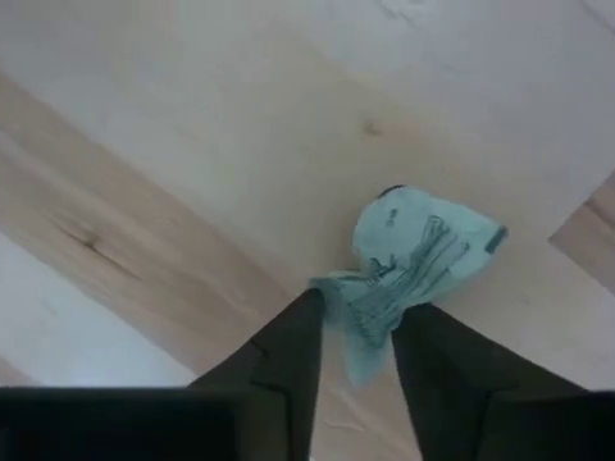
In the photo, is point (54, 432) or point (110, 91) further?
point (110, 91)

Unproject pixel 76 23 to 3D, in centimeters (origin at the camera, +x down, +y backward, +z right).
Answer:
(-4.9, -9.9, -5.5)

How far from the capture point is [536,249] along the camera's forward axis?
9.7cm

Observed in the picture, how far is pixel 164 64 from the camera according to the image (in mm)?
98

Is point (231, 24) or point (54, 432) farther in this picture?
point (231, 24)

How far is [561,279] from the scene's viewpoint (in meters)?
0.098

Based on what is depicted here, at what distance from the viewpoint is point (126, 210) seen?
107 millimetres

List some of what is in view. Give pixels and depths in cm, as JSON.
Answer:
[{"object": "small crumpled pale green-and-white wrapper", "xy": [411, 261], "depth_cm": 8.8}]

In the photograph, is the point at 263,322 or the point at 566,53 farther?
the point at 263,322

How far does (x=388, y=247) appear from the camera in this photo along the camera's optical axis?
0.088 meters

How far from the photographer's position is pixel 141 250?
0.356 feet

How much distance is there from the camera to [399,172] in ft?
0.317

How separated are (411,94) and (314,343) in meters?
0.059

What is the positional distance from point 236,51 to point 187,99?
0.016 meters

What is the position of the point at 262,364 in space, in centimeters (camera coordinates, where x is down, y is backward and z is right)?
(2.1, -6.5, -0.7)

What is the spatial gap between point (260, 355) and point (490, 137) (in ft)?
0.226

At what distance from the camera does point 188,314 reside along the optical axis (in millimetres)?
110

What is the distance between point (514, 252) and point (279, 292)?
0.058m
